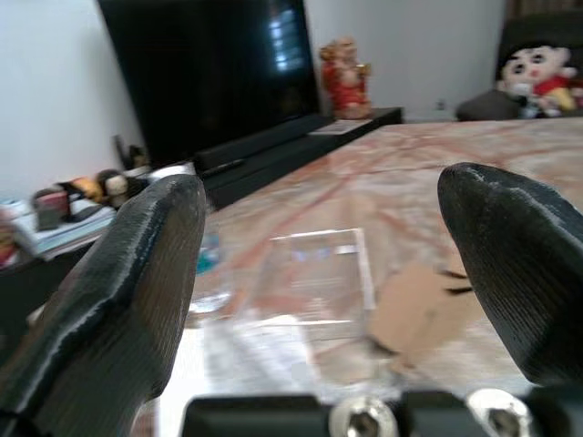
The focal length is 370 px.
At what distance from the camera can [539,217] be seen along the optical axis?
0.213ft

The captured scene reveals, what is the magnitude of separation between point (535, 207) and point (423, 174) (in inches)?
20.95

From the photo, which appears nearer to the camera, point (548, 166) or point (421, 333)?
point (421, 333)

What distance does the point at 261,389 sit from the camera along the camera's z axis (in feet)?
0.77

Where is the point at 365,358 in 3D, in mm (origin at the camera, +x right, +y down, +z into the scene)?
(50, 98, 248)

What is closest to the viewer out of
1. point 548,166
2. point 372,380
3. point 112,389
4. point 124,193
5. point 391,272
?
point 112,389

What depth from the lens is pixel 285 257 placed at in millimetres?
394

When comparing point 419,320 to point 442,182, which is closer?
point 442,182

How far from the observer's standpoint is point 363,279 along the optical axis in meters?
0.33

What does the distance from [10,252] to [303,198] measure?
35.68 inches

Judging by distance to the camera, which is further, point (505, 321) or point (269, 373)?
point (269, 373)

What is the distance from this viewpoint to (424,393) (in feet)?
0.18

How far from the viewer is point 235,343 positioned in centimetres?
26.6

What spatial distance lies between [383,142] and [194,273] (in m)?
0.78

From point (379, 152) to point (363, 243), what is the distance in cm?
38.9

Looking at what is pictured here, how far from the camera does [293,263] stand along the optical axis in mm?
379

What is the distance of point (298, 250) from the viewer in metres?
0.40

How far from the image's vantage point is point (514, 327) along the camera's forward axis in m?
0.07

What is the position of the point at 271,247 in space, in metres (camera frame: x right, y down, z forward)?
(-0.024, 0.038, 0.418)

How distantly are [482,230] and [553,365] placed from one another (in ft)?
0.09

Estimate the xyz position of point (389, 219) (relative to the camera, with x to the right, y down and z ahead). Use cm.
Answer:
(11.9, 0.8, 44.9)

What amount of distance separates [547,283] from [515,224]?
1.2 centimetres

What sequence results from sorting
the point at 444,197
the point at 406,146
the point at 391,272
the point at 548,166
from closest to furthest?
the point at 444,197 < the point at 391,272 < the point at 548,166 < the point at 406,146
